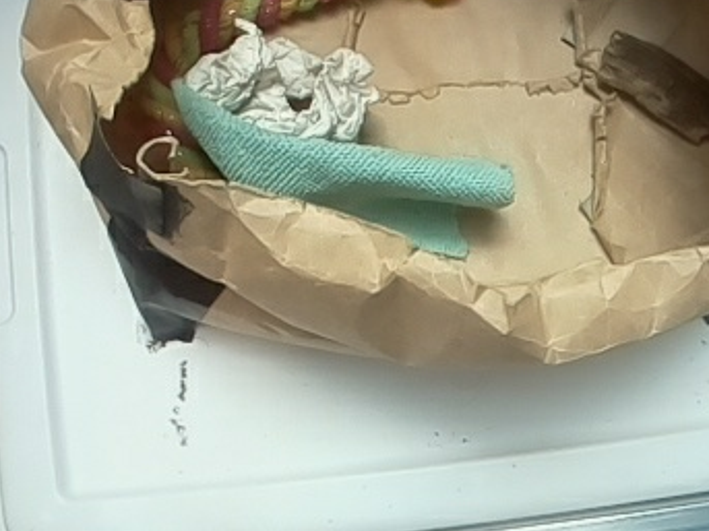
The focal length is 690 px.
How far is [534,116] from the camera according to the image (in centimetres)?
29.8

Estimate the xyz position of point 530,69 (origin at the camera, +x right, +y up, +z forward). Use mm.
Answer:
(77, 87, 303)

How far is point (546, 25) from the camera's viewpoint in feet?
1.004

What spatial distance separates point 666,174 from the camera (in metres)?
0.285

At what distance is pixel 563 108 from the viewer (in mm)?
298

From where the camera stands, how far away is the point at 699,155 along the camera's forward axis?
28.5cm

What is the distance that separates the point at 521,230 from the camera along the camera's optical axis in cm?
28.8

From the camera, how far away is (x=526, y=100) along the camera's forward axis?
30.0 cm

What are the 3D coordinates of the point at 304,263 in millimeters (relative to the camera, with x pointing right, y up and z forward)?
(-14, 1, 193)

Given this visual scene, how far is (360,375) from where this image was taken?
294 mm

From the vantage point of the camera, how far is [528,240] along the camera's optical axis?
0.939 ft

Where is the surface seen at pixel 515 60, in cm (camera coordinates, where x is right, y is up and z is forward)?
(7.0, 9.0, 30.4)
